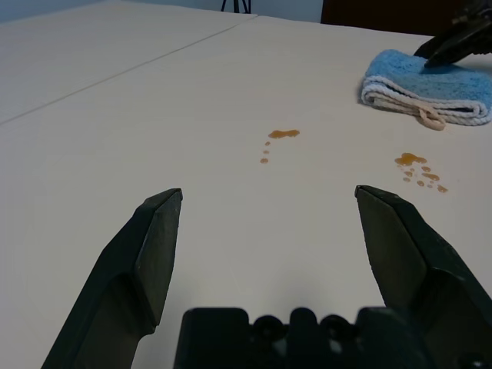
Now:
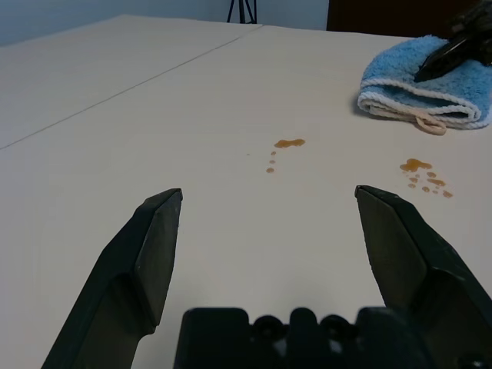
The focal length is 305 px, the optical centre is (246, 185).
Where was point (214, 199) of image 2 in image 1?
[208, 190]
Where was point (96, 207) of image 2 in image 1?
[85, 196]
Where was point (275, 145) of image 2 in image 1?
[269, 135]
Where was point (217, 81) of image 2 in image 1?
[212, 70]
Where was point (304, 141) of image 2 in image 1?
[298, 132]
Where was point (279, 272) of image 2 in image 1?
[274, 265]
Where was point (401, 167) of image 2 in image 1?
[396, 160]
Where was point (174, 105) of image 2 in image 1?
[166, 94]
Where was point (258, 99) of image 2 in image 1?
[253, 90]
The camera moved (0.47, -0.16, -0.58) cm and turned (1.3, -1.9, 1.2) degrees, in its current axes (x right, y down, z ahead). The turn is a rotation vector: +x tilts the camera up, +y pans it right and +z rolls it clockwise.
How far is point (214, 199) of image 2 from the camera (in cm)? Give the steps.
Match in image 1: (208, 190)
Lens distortion: small
Without the rotation = (208, 190) rotated by (-1.3, 1.9, -1.2) degrees = (218, 198)
Disparity in x = 218 − 214 = 4 px, too small to triangulate
Estimated depth ≈ 27.9 cm
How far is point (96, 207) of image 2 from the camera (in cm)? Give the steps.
Match in image 1: (85, 196)
Lens distortion: small
Without the rotation = (85, 196) rotated by (-1.3, 1.9, -1.2) degrees = (98, 206)
Disparity in x = 98 − 96 = 2 px, too small to triangulate
Estimated depth ≈ 27.3 cm
